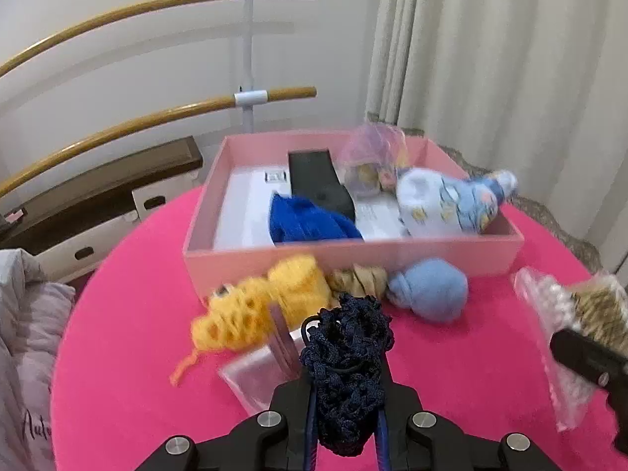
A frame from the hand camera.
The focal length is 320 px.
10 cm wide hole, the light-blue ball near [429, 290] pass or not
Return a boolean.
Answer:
True
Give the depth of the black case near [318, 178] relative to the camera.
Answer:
35.9 cm.
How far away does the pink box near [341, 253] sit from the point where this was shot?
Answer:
Roughly 24.1 cm.
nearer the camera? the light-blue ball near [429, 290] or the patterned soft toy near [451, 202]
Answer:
the light-blue ball
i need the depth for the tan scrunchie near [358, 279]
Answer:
I'd say 24.3 cm.
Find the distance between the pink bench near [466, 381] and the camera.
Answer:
Approximately 21.4 cm.
